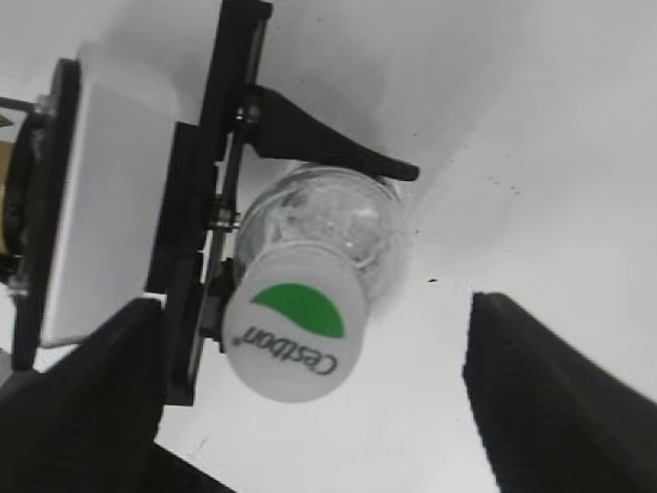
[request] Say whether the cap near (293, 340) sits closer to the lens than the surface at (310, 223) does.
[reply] yes
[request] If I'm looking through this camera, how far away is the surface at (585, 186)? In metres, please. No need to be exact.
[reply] About 0.28 metres.
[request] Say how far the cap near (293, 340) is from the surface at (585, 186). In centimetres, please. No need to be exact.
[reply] Approximately 21 centimetres.
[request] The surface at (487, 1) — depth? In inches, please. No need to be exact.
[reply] Roughly 10 inches from the viewpoint.
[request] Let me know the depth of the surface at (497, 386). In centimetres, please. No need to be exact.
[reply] Roughly 11 centimetres.
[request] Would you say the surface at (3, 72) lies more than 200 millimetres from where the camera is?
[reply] yes
